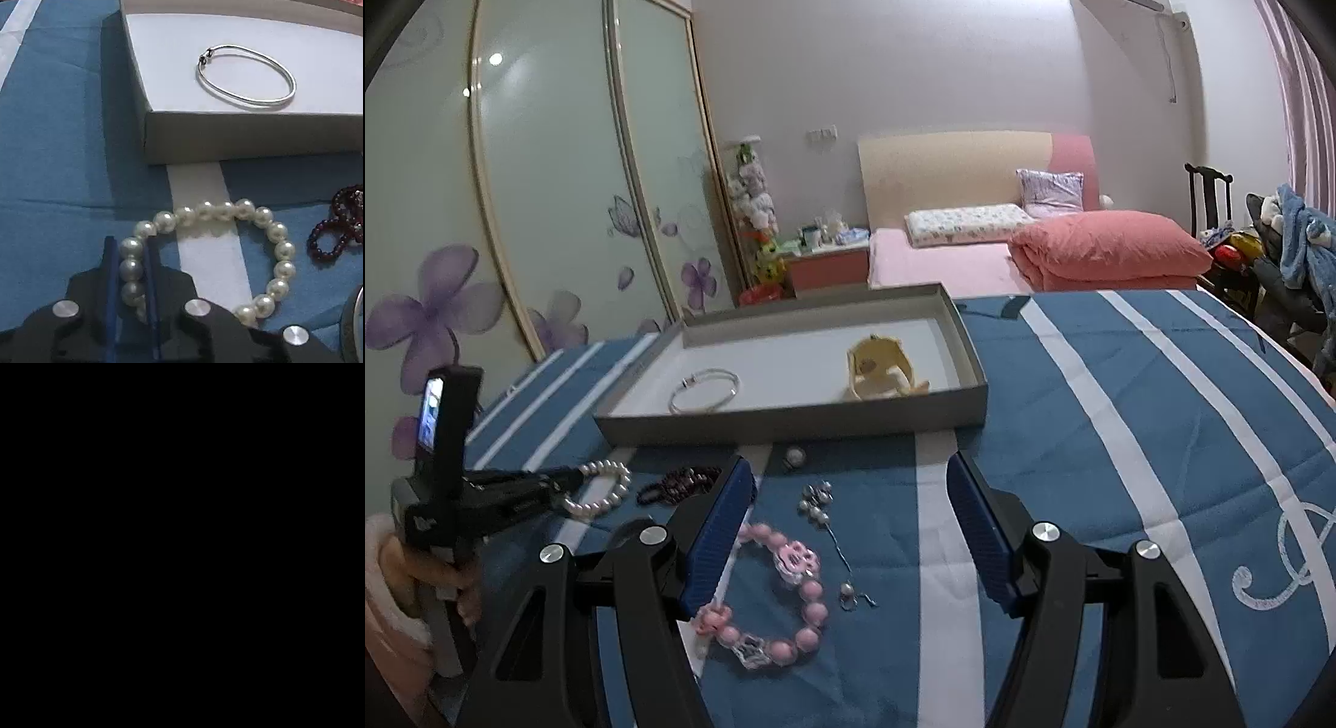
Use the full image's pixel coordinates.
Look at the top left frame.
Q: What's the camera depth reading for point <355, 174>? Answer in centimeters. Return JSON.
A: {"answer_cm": 17}
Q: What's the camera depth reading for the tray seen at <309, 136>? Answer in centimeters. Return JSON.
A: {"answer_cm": 16}
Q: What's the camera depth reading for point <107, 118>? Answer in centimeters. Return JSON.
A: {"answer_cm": 17}
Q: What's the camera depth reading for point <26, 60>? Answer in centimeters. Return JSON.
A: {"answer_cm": 20}
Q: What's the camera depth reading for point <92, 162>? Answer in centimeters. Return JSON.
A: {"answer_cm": 15}
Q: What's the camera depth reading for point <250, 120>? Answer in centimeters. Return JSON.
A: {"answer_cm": 14}
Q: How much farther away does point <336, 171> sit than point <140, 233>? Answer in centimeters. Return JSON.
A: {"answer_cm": 4}
